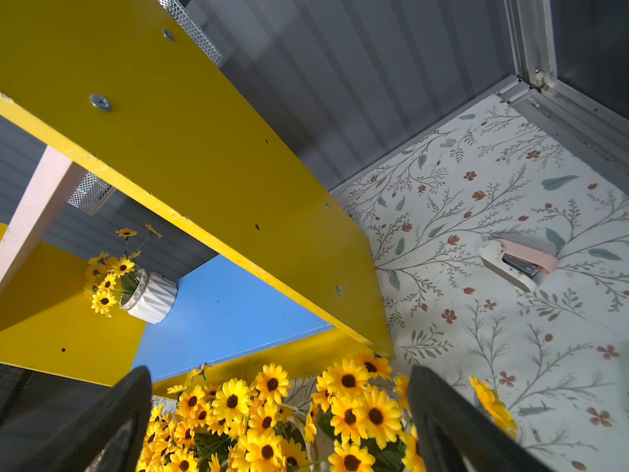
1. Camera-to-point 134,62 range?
~17.9 cm
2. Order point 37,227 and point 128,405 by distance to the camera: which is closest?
point 128,405
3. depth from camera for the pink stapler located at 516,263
~33.4 cm
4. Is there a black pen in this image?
no
